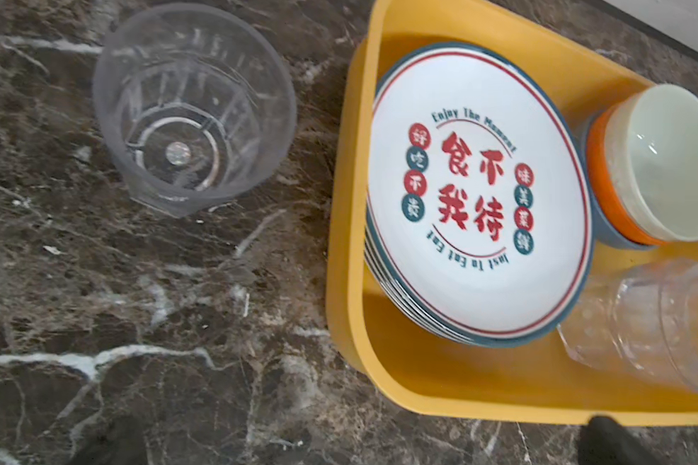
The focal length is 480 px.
Is the gripper's horizontal pixel coordinate larger or smaller than the top cup at pixel (658, 161)'s, when x is measured from the left edge of the camera image?
A) larger
B) smaller
B
If the top cup at pixel (658, 161) were slid straight up to the top edge of the photo, would it still be in the left half?
A) no
B) yes
A
Suppose the image is cut down the middle and the two halves trade places. Would the part of the yellow bin at pixel (535, 370) then sit in the left-hand half?
A) no
B) yes
B
